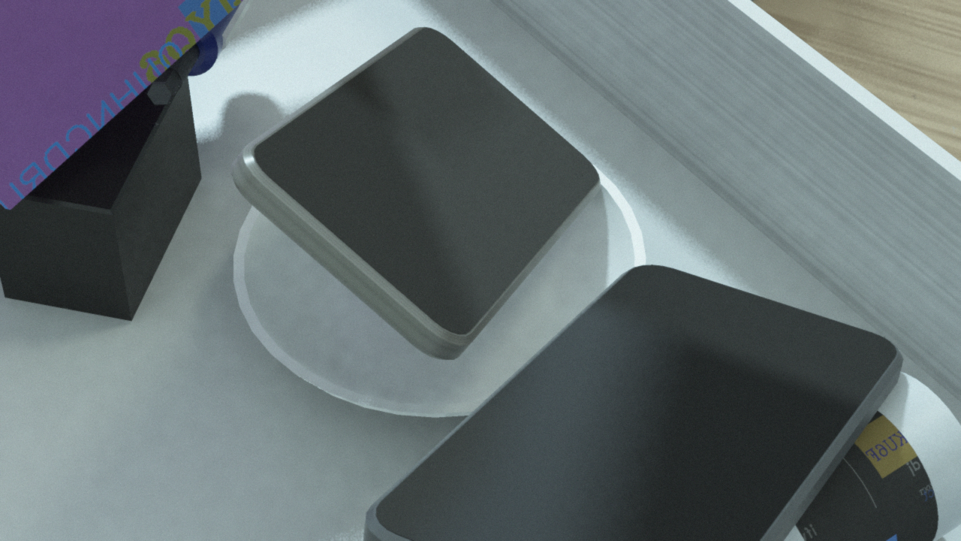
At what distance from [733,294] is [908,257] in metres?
0.058

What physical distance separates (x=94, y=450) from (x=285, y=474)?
0.052 m

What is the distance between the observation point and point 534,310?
631 millimetres

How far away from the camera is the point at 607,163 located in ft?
2.224

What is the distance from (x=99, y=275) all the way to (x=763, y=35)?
0.638 feet

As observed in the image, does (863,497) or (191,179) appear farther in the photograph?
(191,179)

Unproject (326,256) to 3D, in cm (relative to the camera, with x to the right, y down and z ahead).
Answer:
(-3.5, -0.3, 51.2)

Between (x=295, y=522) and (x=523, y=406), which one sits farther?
(x=295, y=522)

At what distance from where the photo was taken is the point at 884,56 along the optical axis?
0.715 metres

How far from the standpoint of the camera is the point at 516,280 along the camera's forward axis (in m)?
0.553

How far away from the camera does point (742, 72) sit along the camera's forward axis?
2.059 ft

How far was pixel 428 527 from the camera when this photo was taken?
461 mm

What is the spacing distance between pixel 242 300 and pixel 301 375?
32mm

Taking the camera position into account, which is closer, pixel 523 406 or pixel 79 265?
pixel 523 406

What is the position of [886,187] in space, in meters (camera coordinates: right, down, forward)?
(0.108, -0.022, 0.595)

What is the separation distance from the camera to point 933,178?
22.69 inches

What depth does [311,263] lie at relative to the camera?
2.094ft
